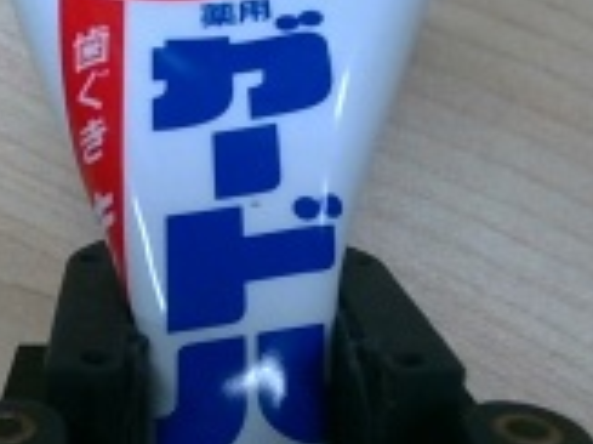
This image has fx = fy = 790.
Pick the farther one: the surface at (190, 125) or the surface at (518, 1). surface at (518, 1)
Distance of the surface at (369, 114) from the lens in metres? 0.088
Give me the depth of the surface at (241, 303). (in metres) 0.083
